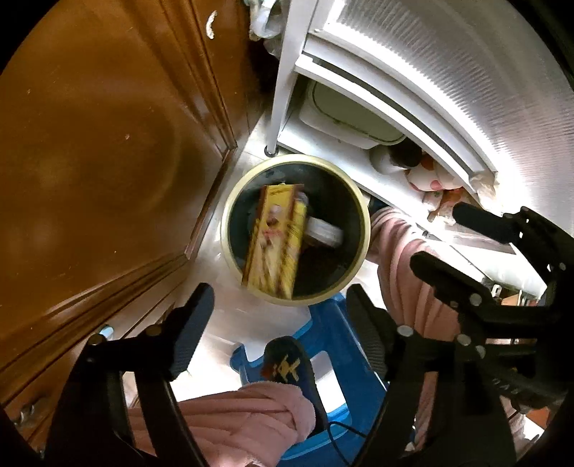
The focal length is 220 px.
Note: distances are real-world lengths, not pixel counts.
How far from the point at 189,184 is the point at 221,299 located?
14.88 inches

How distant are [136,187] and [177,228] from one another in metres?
0.168

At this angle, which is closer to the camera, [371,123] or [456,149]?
[456,149]

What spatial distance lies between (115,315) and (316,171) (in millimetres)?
357

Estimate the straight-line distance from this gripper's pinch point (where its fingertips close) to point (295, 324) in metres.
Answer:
0.519

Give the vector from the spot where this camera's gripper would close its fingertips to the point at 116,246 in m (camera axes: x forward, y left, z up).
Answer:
(0.025, 0.146, 0.016)

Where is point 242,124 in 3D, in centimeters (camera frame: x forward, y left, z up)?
(38.6, 7.6, 19.3)

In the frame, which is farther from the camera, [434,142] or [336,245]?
[336,245]

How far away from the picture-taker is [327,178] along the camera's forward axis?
0.372 meters

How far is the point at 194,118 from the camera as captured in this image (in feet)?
0.654

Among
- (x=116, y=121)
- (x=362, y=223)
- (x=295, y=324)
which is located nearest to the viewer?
(x=116, y=121)

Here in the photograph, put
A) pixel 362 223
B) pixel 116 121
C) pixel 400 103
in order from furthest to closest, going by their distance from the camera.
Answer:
pixel 362 223
pixel 400 103
pixel 116 121

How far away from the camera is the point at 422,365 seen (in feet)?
0.184

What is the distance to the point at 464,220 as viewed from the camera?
125 mm

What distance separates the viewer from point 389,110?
17.4 cm

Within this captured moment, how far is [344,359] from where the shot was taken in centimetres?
34.5

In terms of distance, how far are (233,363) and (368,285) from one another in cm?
46.3

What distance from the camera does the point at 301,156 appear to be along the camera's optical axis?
333 mm

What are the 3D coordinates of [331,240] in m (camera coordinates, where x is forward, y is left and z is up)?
(0.422, -0.095, -0.029)

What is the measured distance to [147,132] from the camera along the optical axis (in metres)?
0.135

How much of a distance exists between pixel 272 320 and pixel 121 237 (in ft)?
1.654

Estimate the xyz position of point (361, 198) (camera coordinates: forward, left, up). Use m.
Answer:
(0.333, -0.125, 0.043)

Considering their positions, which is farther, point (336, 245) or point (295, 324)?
point (295, 324)

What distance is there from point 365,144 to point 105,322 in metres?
0.467

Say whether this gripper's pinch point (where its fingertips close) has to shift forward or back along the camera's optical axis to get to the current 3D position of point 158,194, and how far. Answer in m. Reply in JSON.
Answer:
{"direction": "forward", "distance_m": 0.076}

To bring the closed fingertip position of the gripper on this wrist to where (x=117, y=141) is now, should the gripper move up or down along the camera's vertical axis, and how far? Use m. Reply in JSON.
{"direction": "up", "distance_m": 0.089}

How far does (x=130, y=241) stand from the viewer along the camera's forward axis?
0.179m
